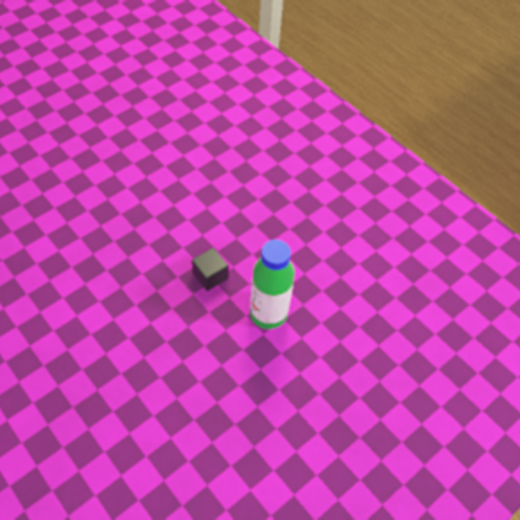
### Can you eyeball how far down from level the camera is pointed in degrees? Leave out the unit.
56

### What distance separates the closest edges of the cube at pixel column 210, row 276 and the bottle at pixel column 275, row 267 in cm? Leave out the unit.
4.4

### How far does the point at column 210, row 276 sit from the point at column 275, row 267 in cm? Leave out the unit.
12.3

